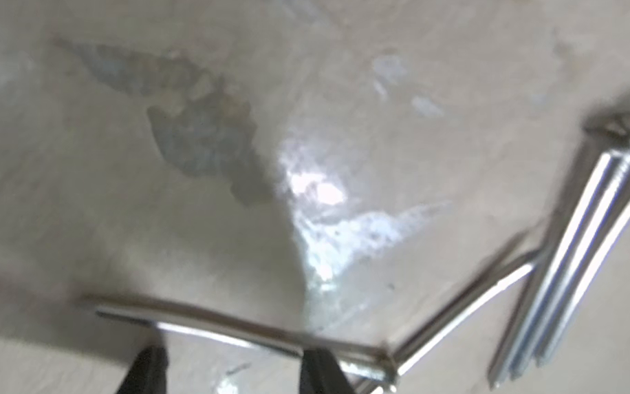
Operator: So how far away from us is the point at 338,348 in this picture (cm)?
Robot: 11.4 centimetres.
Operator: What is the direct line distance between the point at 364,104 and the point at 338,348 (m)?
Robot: 0.060 metres.
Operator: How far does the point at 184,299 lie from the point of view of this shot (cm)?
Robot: 9.1 centimetres.
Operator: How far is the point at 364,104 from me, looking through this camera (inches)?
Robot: 3.0 inches.
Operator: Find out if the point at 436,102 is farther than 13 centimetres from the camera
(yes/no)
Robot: No.
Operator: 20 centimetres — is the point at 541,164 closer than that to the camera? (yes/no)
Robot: Yes.
